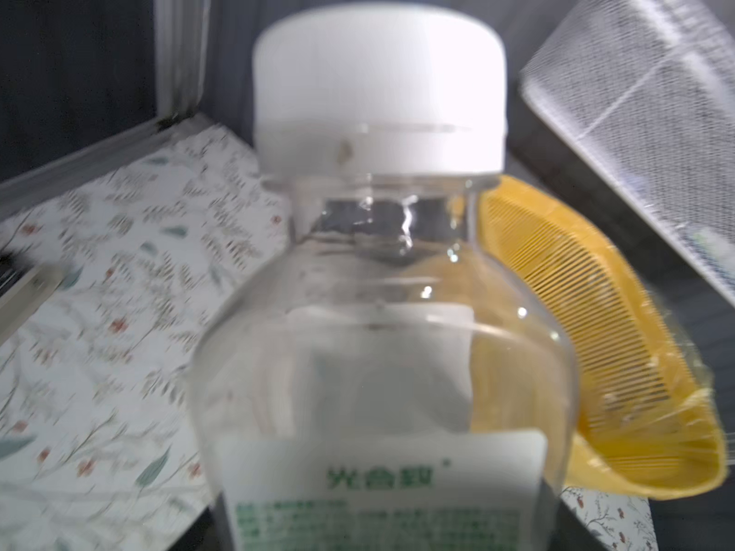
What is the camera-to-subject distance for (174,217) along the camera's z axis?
0.444 m

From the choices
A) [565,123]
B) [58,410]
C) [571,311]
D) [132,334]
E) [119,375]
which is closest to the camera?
[565,123]

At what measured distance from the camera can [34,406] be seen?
296 millimetres

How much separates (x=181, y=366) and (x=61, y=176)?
1.034ft

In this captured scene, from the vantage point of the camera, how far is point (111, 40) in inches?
16.62

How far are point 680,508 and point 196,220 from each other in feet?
3.414

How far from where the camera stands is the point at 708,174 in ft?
1.039

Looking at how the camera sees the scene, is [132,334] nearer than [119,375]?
No

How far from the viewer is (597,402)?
0.331m

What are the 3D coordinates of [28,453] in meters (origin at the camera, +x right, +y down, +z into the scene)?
(-0.289, 0.142, 0.281)

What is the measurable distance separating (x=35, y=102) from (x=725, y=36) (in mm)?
752

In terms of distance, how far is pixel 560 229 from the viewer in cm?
35.0

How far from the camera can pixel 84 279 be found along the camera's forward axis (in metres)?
0.361

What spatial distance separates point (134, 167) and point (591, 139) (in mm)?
561

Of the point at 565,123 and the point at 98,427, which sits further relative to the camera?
the point at 98,427

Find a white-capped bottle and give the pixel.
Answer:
(373, 334)

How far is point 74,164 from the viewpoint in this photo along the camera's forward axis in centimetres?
46.3

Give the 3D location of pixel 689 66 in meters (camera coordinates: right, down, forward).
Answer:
(0.315, -0.191, 0.284)
